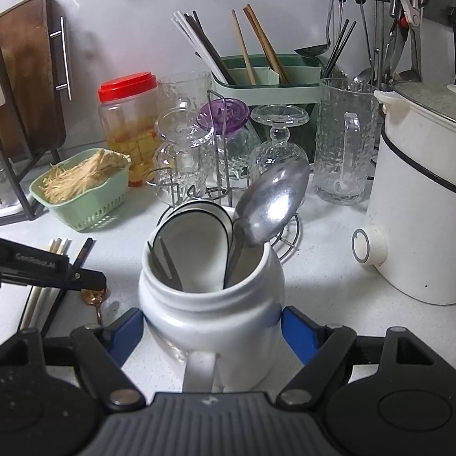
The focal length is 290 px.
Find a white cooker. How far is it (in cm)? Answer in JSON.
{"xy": [443, 212], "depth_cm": 16.9}
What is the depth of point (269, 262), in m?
0.128
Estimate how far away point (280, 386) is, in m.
0.194
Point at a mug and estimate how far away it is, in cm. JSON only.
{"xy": [225, 336], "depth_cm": 12.0}
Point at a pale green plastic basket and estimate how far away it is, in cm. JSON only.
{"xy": [87, 210], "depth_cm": 34.8}
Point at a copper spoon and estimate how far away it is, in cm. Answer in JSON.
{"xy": [92, 297], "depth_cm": 28.5}
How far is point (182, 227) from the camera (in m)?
0.137
